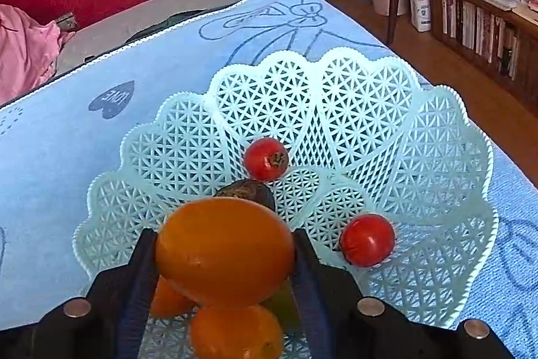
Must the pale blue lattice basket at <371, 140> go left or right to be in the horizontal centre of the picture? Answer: left
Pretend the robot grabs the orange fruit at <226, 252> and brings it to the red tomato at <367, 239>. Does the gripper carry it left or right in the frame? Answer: right
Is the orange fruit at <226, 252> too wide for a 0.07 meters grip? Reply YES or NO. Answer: NO
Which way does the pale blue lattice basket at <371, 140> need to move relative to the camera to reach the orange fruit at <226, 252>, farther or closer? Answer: closer
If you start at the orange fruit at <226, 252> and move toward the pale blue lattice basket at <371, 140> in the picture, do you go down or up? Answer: up
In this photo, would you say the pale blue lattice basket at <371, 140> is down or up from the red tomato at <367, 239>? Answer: up
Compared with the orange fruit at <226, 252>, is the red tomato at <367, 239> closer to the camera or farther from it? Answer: farther
